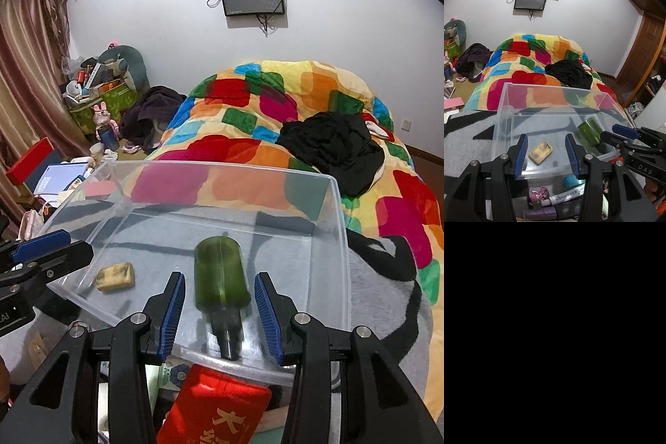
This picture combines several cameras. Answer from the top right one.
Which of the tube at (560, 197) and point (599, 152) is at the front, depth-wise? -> The tube at (560, 197)
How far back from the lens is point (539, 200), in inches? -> 4in
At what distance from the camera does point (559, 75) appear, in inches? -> 22in
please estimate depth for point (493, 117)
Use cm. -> 20cm
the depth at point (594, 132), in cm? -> 19cm
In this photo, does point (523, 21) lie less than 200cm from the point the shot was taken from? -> Yes
